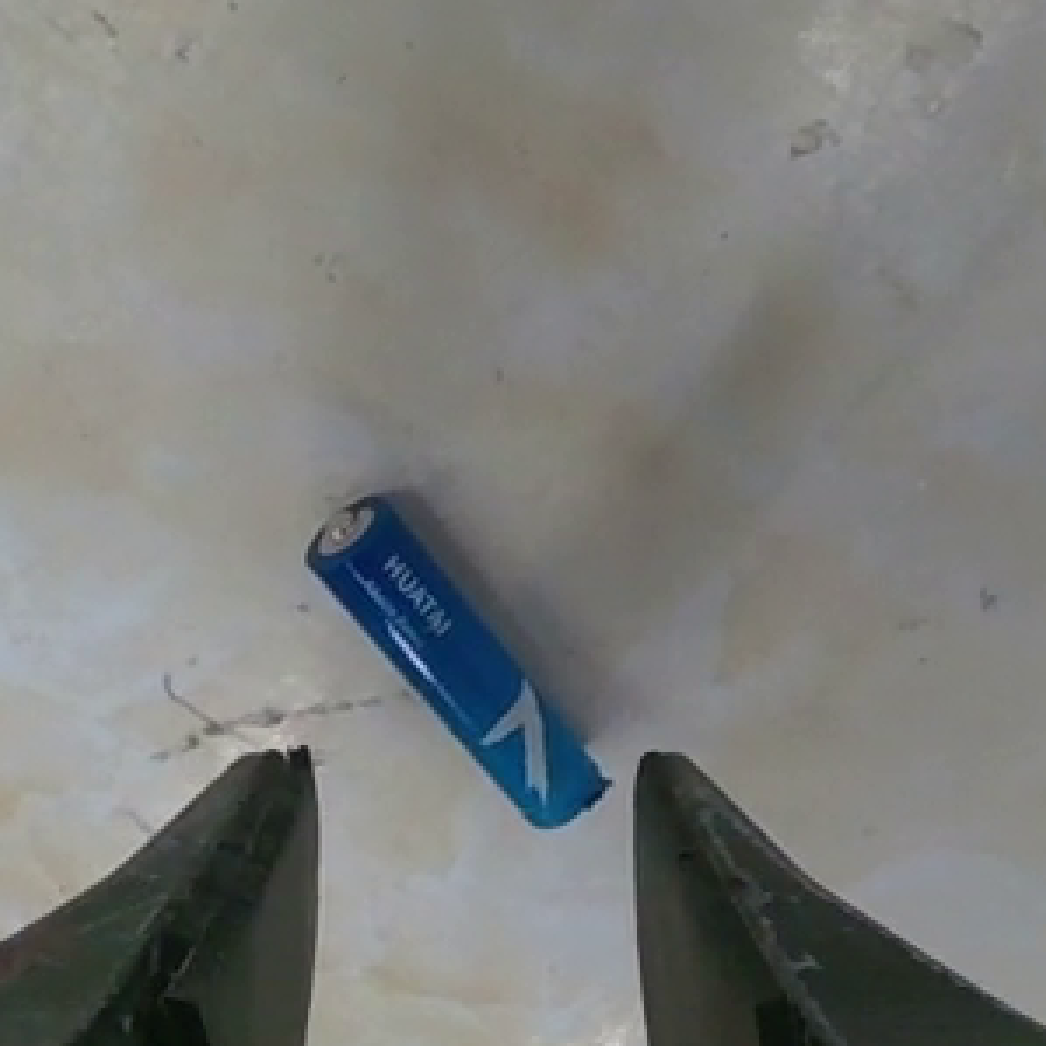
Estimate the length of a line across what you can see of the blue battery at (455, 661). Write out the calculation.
True span ≈ 4.3 cm
Edges: (335, 514), (579, 812)
Span in pixels = √((579 − 335)² + (812 − 514)²) = 385 px
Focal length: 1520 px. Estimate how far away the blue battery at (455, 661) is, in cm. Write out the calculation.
Distance from the camera = focal length × true span ÷ span in pixels = 1520 × 4.3 ÷ 385 = 17.0 cm
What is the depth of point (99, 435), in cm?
15.2
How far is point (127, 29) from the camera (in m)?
0.13
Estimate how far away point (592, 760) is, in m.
0.17
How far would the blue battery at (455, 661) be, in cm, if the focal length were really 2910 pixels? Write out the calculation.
Distance from the camera = focal length × true span ÷ span in pixels = 2910 × 4.3 ÷ 385 = 32.5 cm
